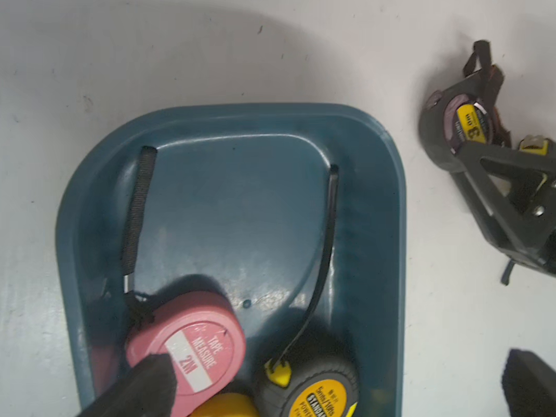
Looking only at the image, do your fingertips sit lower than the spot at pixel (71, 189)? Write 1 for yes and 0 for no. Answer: 1.
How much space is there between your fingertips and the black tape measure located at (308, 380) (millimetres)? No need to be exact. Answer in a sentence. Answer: It's 149 millimetres.
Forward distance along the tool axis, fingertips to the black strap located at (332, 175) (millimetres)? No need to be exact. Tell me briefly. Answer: 149 millimetres ahead.
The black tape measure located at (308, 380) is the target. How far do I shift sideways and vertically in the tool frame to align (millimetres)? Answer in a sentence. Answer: Shift 4 millimetres left and 129 millimetres down.
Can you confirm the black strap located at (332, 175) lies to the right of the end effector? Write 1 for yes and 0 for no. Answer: 1
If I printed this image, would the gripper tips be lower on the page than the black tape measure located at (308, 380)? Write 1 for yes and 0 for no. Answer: 0.
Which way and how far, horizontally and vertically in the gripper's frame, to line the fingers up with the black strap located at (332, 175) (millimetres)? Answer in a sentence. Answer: Go 13 millimetres right and 32 millimetres down.
